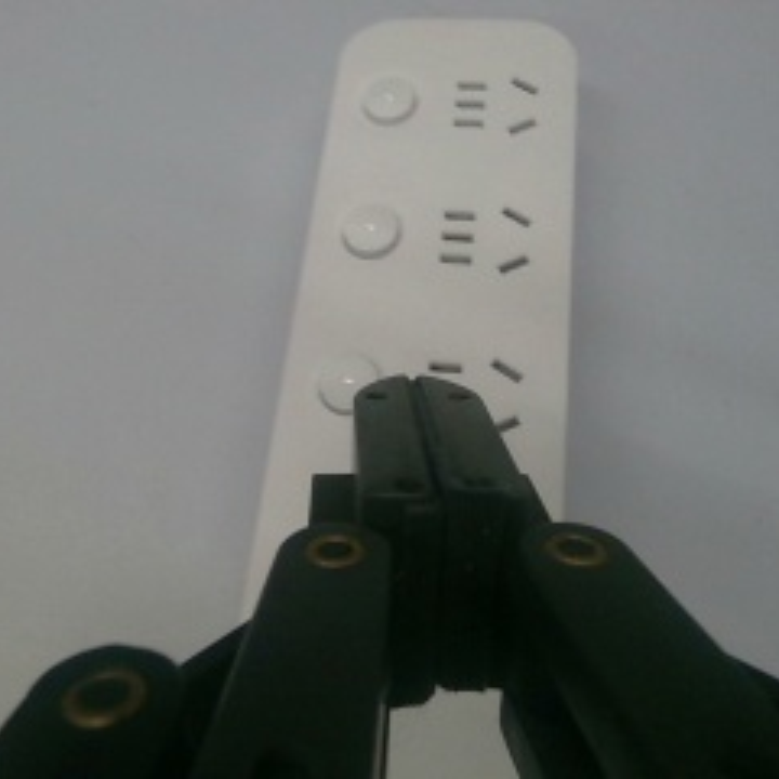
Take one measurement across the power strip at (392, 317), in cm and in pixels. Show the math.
True span ≈ 7.0 cm
Edges: (298, 301), (567, 348)
Apparent span = √((567 − 298)² + (348 − 301)²) = 273 px
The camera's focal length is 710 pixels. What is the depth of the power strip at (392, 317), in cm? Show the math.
Depth = focal length × true span ÷ apparent span = 710 × 7.0 ÷ 273 = 18.2 cm
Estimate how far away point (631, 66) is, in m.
0.235
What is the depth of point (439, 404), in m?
0.104
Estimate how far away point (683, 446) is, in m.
0.189
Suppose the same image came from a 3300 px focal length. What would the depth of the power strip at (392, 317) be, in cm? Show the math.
Depth = focal length × true span ÷ apparent span = 3300 × 7.0 ÷ 273 = 84.6 cm
